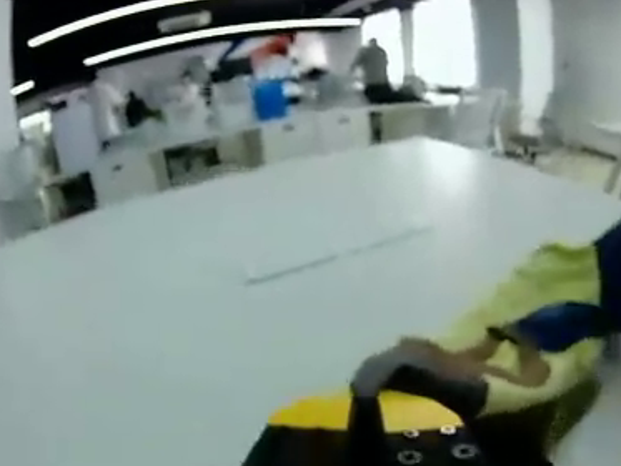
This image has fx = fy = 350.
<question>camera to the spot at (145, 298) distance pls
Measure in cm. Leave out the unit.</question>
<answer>45.2</answer>
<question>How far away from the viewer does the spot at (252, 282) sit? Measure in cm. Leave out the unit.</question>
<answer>45.7</answer>
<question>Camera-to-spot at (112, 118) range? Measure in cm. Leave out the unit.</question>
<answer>333.4</answer>
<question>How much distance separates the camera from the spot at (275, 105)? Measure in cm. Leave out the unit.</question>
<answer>231.1</answer>
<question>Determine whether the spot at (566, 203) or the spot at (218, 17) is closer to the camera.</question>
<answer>spot at (566, 203)</answer>
